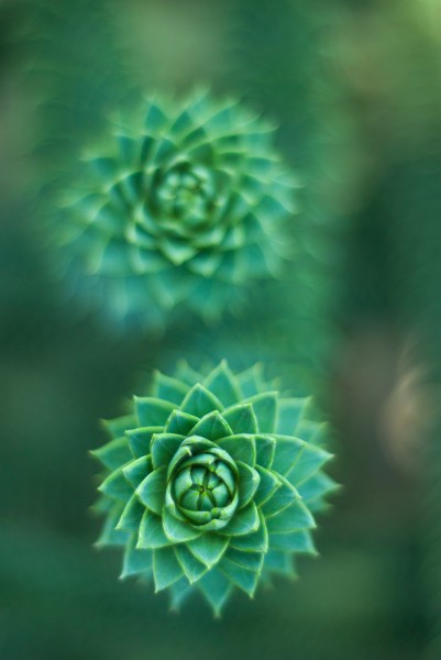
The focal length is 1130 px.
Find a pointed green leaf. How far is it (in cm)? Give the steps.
Position in the image: (216, 589)
Opposite edges: (211, 569), (219, 615)
Size in the image = √((219 − 211)² + (615 − 569)²) = 47 px
Actual size ≈ 1.5 cm
Distance from the camera = focal length × actual size / size in the image = 1130 × 1.5 / 47 = 36.1 cm
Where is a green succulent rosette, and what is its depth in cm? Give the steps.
Position in the image: (212, 483)
Opposite edges: (142, 578), (278, 395)
Size in the image = √((278 − 142)² + (578 − 395)²) = 228 px
Actual size ≈ 7.1 cm
Distance from the camera = focal length × actual size / size in the image = 1130 × 7.1 / 228 = 35.2 cm
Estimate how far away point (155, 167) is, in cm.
39.6
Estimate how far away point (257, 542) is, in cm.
34.2
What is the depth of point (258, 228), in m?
0.402
